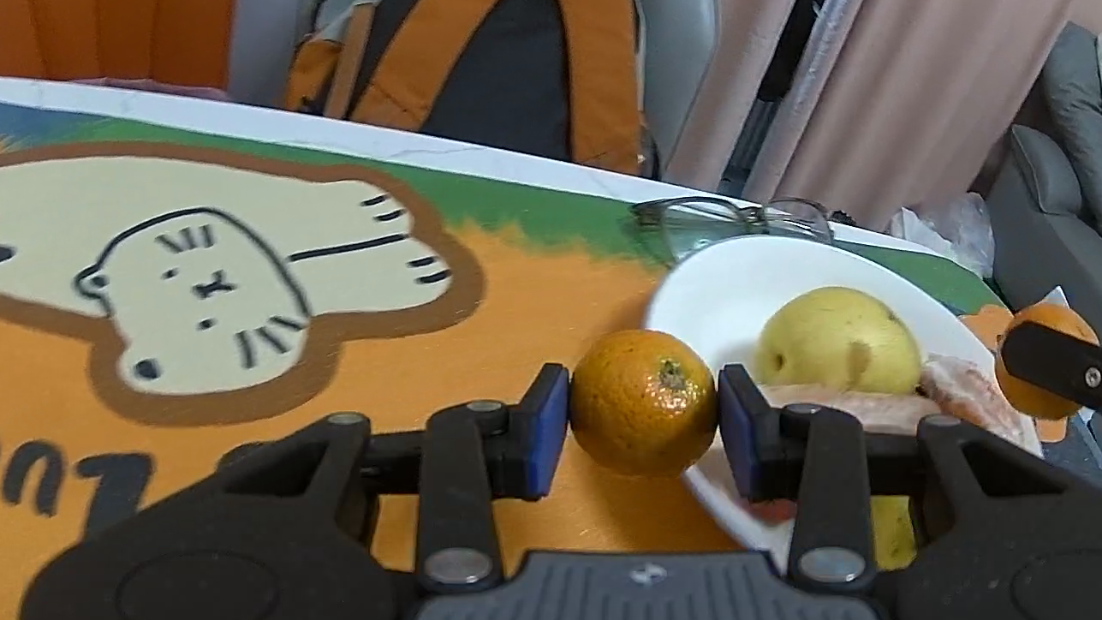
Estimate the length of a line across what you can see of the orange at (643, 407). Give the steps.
Real span: about 3.3 cm
Edges: (643, 330), (643, 475)
Apparent span = 475 - 330 = 145 px
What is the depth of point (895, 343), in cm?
25.0
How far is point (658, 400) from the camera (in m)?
0.13
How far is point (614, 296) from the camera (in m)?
0.32
